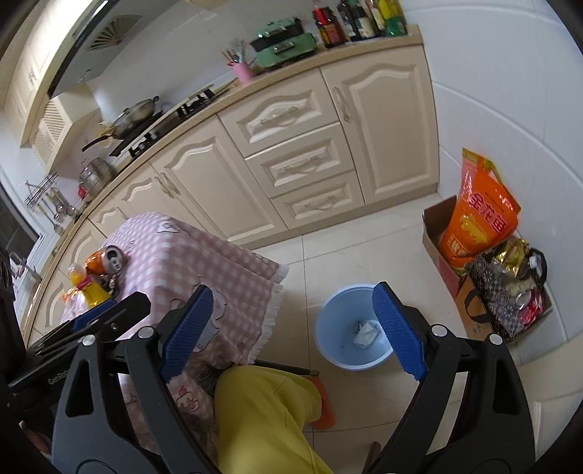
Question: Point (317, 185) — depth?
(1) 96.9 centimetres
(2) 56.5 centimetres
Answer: 1

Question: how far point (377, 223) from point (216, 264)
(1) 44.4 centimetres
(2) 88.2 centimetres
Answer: 2

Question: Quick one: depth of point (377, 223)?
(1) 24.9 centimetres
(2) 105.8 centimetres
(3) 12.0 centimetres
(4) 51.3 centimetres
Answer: 2

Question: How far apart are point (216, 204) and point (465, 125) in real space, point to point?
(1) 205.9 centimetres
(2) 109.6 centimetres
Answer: 2

